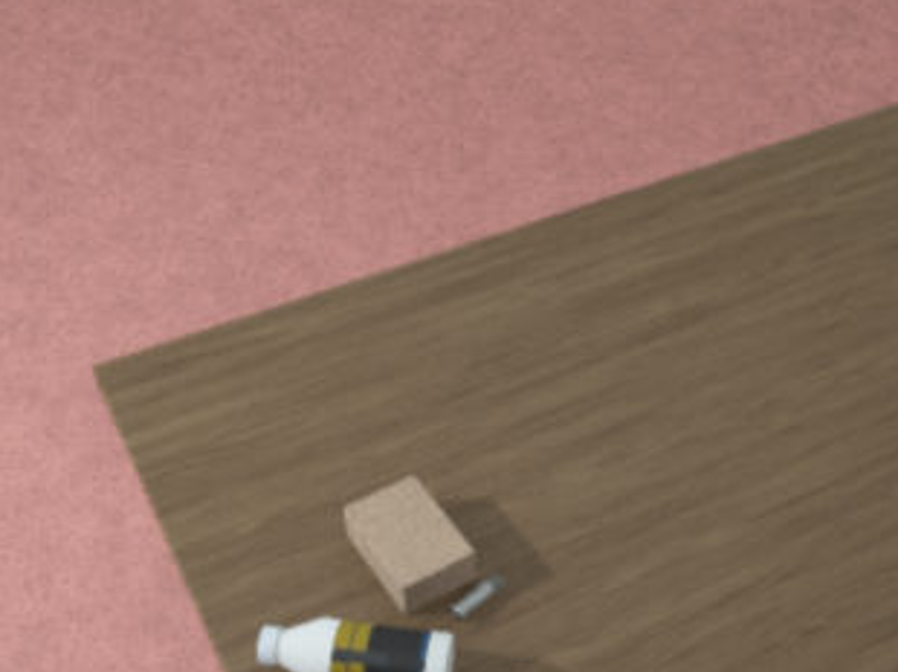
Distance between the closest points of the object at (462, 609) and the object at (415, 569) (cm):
1.1 centimeters
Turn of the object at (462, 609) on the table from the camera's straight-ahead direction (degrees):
48 deg
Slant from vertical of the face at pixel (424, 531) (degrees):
90 deg
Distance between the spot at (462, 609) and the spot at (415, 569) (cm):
5.1 centimeters
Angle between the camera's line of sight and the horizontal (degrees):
43 deg
